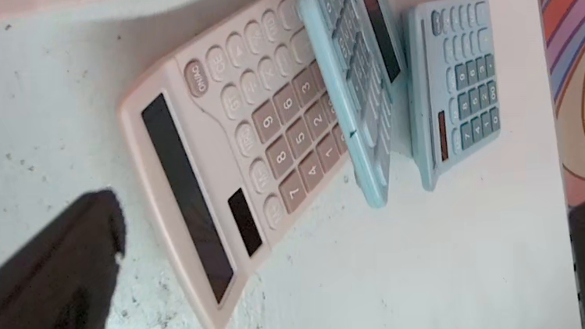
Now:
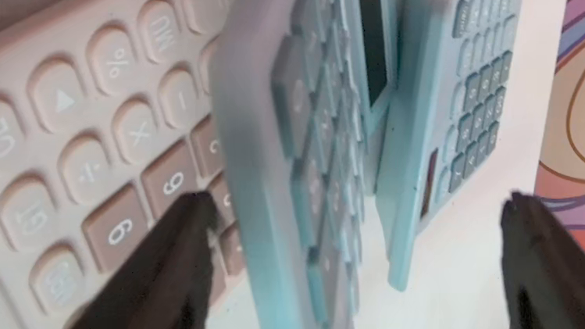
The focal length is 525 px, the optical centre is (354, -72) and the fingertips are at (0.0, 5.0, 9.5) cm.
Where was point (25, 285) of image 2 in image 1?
[233, 136]
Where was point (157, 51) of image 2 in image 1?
[271, 35]
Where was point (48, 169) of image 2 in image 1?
[236, 83]
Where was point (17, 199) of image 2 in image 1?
[227, 93]
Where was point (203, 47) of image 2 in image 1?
[291, 36]
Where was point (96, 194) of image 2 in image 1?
[255, 100]
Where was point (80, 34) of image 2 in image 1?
[241, 24]
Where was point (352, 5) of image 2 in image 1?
[364, 17]
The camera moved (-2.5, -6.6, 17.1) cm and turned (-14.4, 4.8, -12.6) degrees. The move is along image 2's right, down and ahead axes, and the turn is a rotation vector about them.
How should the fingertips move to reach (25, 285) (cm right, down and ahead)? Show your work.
Same point in image 1: (233, 136)
Lens distortion: small
Without the rotation = (233, 136) rotated by (14.4, -4.8, 12.6) degrees = (167, -36)
Disparity in y = -36 − 285 = -321 px
Pixels from centre = -36 − (-72) = 36 px
Depth = (focal length × move down − pixels from centre × move ahead) / disparity = (525 × (-6.6) − 36 × 17.1) / (-321) = (-3465 − 615.6) / (-321) = -4080.6 / (-321) = 12.7 cm
Right of the camera ≈ -8.0 cm
Down from the camera ≈ 8.1 cm
From the fingertips = (right, down, depth) − fingertips = (-8.0, 8.1, 12.7) − (0.0, 5.0, 9.5) = (-8.0, 3.1, 3.2) cm
If I closed now, would that point be between the fingertips? no
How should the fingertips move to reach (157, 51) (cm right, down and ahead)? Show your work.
Same point in image 1: (271, 35)
Lens distortion: small
Without the rotation = (271, 35) rotated by (14.4, -4.8, 12.6) degrees = (220, -122)
Disparity in y = -122 − 51 = -173 px
Pixels from centre = -122 − (-72) = -50 px
Depth = (focal length × move down − pixels from centre × move ahead) / disparity = (525 × (-6.6) − (-50) × 17.1) / (-173) = (-3465 − (-855)) / (-173) = -2610 / (-173) = 15.1 cm
Right of the camera ≈ -5.6 cm
Down from the camera ≈ 3.3 cm
From the fingertips = (right, down, depth) − fingertips = (-5.6, 3.3, 15.1) − (0.0, 5.0, 9.5) = (-5.6, -1.7, 5.6) cm
If I closed now, would that point be between the fingertips? no
